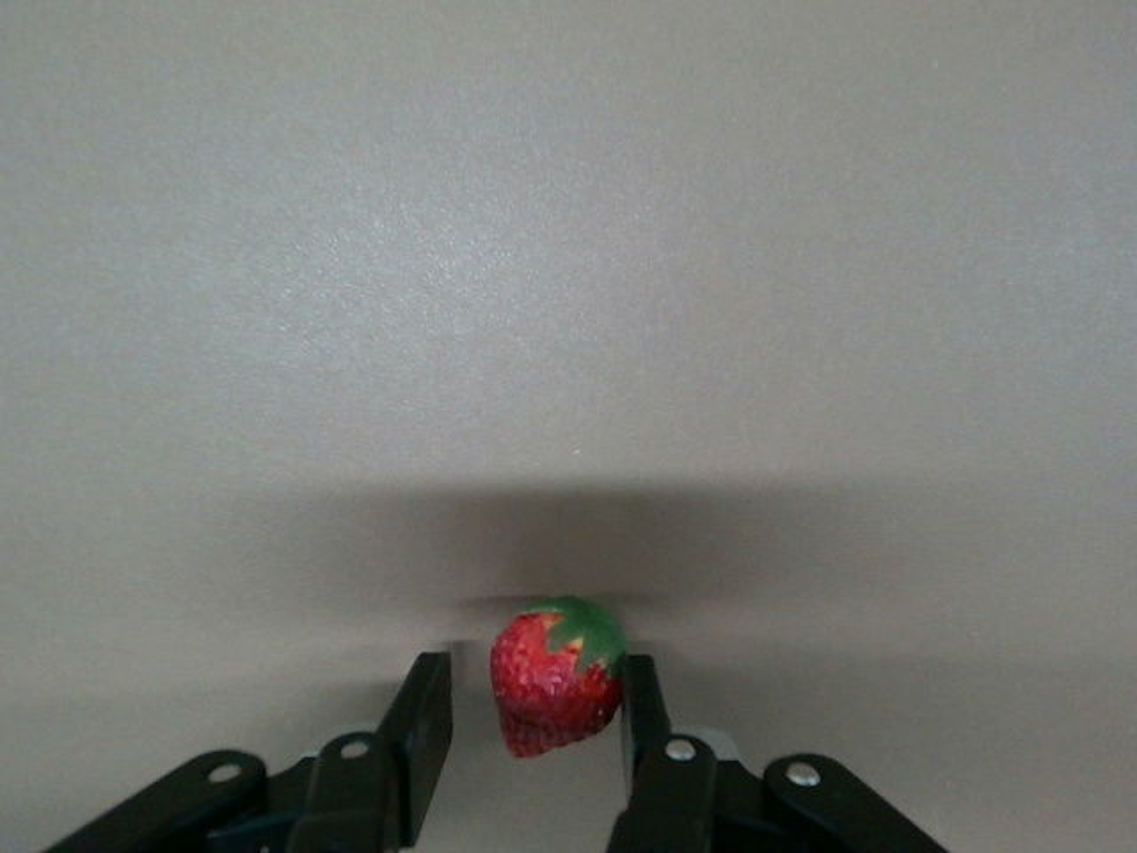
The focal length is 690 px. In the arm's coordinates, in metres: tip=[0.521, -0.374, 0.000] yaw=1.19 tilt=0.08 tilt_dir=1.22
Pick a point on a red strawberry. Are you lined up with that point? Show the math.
Red strawberry: pixel (558, 656)
Spot straight below the gripper: (530, 694)
Offset right in the picture ≈ 0.006 m
Offset up in the picture ≈ 0.017 m
Picture right, in the arm's axes = (cos(yaw), sin(yaw)) = (cos(1.19), sin(1.19)) = (0.372, 0.928)
Picture up, in the arm's axes = (-sin(yaw), cos(yaw)) = (-0.928, 0.372)
Move = offset right × picture right + offset up × picture up = 0.006 × (0.372, 0.928) + 0.017 × (-0.928, 0.372) = (-0.014, 0.012) m
Target = tip + move = (0.521, -0.374) + (-0.014, 0.012) = (0.507, -0.362) m
Length of the move = √((-0.014)² + 0.012²) = 0.018 m
Lined up (within 0.02 m)? 0.018 < 0.02, so yes
